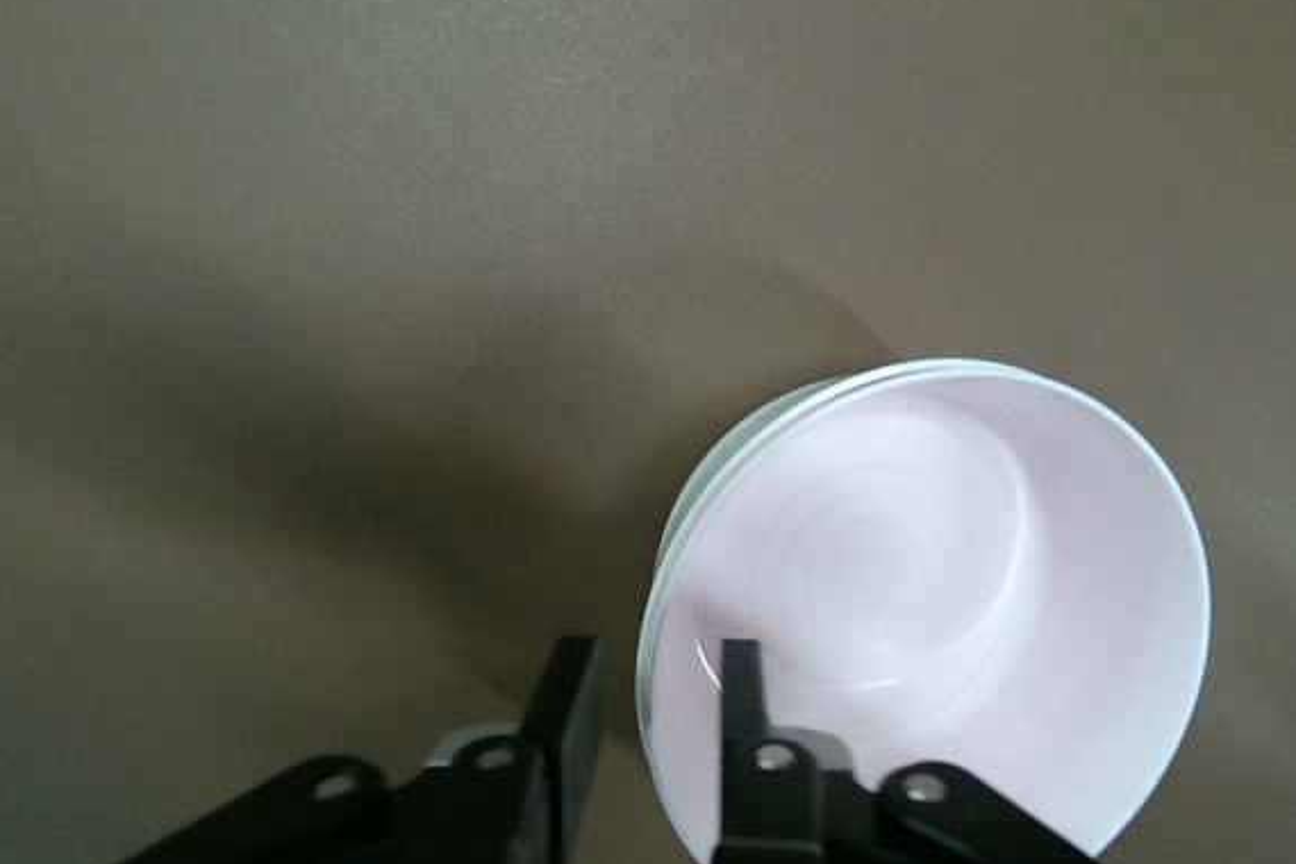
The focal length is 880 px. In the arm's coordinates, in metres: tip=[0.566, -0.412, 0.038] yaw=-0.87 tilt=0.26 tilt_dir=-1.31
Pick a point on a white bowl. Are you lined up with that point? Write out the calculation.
White bowl: pixel (676, 553)
Spot straight below the gripper: (658, 690)
Offset right in the picture: about 0.004 m
Offset up in the picture: about 0.028 m
Picture right, in the arm's axes = (cos(yaw), sin(yaw)) = (cos(-0.87), sin(-0.87)) = (0.645, -0.764)
Picture up, in the arm's axes = (-sin(yaw), cos(yaw)) = (0.764, 0.645)
Move = offset right * picture right + offset up * picture up = 0.004 * (0.645, -0.764) + 0.028 * (0.764, 0.645) = (0.024, 0.015) m
New position = tip + move = (0.566, -0.412) + (0.024, 0.015) = (0.590, -0.397) m
Length of the move = sqrt(0.024^2 + 0.015^2) = 0.028 m
Lined up (within 0.02 m)? 0.028 >= 0.02, so no
